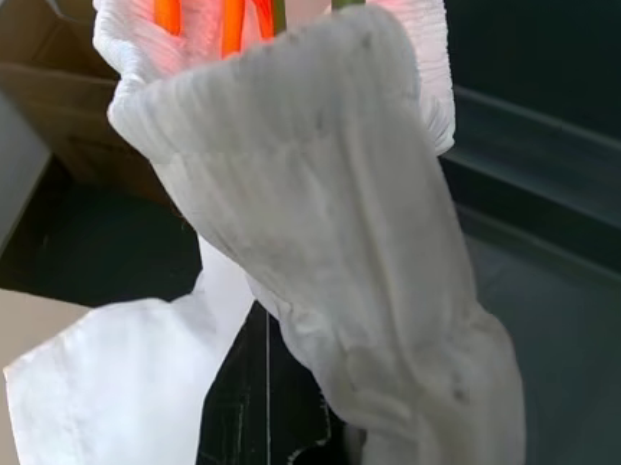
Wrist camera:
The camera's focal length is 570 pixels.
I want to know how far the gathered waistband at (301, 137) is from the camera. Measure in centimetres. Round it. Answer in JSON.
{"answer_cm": 8}

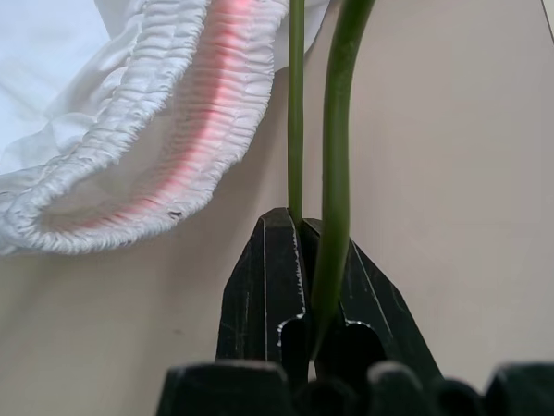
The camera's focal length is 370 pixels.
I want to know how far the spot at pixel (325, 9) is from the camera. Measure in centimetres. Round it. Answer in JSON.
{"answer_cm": 15}

